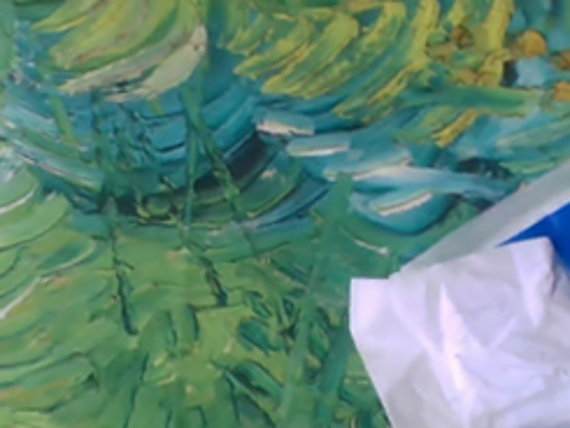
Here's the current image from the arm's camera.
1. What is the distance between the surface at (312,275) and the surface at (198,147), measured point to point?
66 millimetres
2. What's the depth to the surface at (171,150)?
395 millimetres
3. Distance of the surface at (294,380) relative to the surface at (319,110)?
106 millimetres
